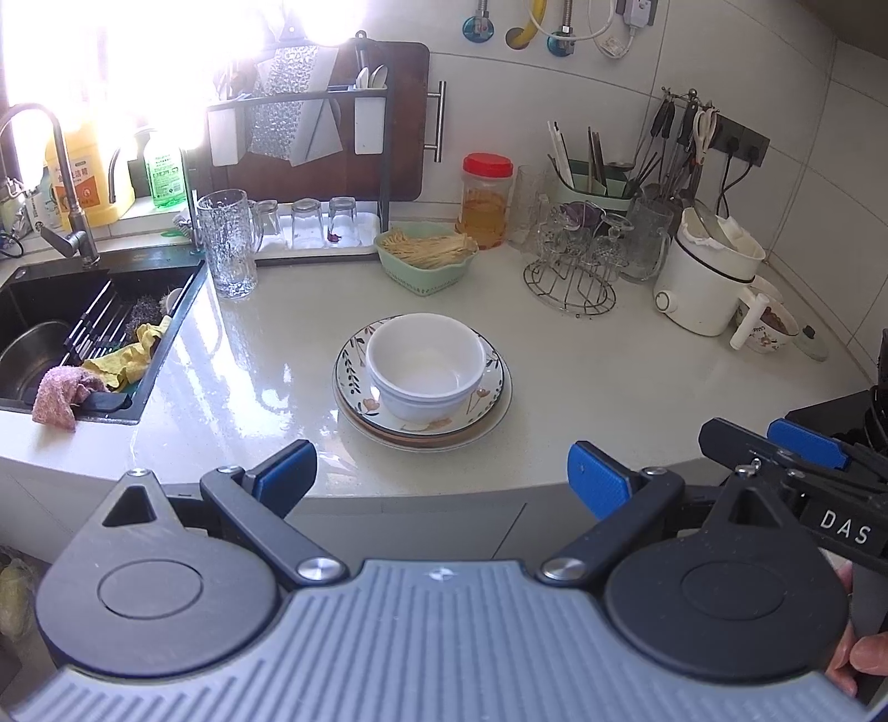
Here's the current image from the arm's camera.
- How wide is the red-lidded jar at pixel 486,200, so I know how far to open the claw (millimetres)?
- Something like 86 millimetres.
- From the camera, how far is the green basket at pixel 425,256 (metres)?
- Looks like 0.611 metres.
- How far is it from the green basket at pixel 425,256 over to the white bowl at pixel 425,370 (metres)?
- Around 0.216 metres, point to point.
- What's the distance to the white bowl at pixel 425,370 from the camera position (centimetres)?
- The camera is 46.8 centimetres from the white bowl at pixel 425,370.
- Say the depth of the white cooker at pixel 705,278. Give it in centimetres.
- About 57.9 centimetres from the camera.
